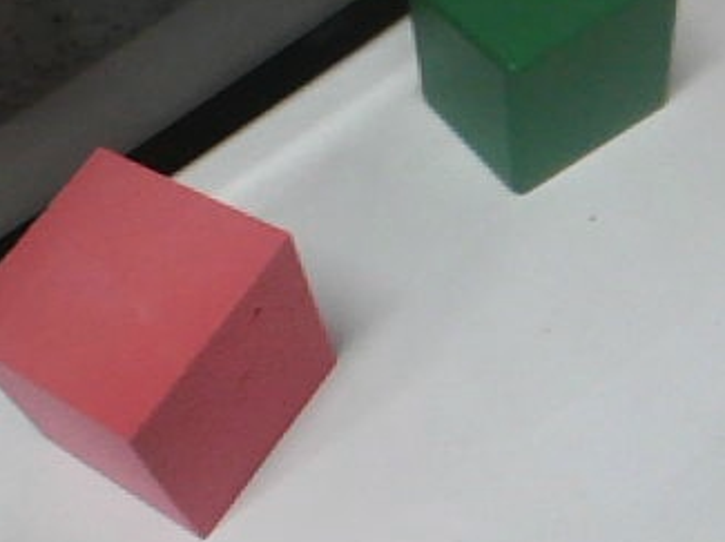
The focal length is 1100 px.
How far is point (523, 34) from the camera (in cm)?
26.3
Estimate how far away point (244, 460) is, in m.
0.273
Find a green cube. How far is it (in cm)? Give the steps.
Location: (543, 27)
Edge pixels: (420, 62), (668, 62)
Span in the image = 668 - 420 = 248 px
Actual span ≈ 6.3 cm
Distance from the camera = focal length * actual span / span in the image = 1100 * 6.3 / 248 = 27.9 cm
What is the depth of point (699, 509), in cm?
25.2
